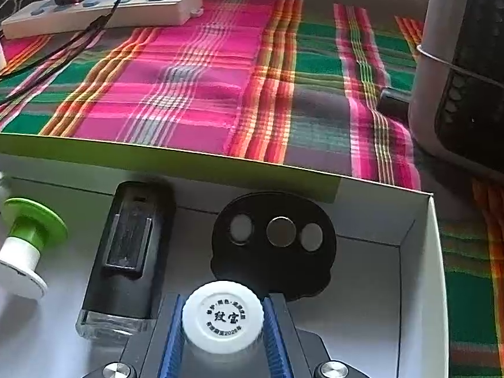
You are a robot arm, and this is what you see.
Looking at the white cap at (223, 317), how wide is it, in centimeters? about 2.6 centimeters
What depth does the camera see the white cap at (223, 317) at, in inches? about 4.3 inches
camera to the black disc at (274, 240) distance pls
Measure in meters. about 0.122 meters
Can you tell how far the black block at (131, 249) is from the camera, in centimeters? about 12.4 centimeters
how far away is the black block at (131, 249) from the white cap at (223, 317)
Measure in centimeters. about 4.1 centimeters
